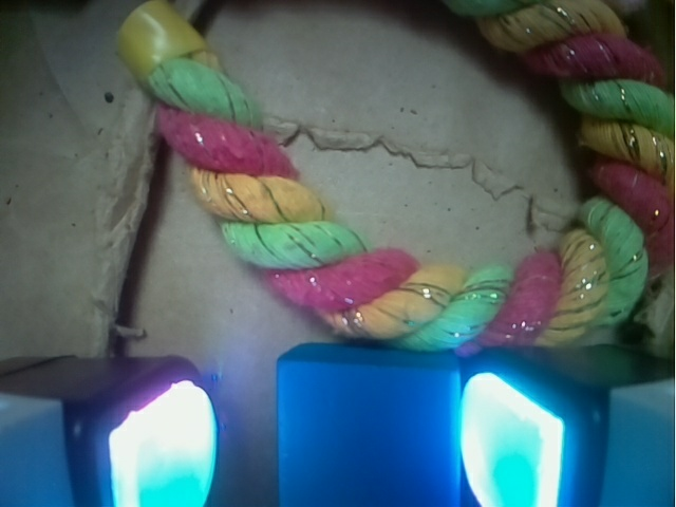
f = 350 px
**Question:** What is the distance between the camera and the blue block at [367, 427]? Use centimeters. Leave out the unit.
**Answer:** 5.4

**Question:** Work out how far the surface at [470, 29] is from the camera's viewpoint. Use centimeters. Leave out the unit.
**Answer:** 7.0

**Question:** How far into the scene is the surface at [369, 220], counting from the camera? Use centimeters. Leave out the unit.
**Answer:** 7.2

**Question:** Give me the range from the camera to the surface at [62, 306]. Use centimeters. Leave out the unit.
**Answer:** 6.8

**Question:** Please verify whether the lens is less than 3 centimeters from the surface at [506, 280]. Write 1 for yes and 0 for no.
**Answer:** 0

